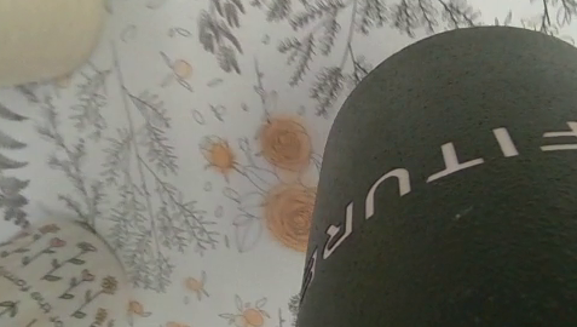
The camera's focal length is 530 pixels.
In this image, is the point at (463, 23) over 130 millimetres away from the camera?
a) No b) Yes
b
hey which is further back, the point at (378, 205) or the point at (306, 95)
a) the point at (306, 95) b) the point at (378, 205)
a
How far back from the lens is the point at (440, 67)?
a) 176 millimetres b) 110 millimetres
b
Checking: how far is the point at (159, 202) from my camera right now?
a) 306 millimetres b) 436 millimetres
a
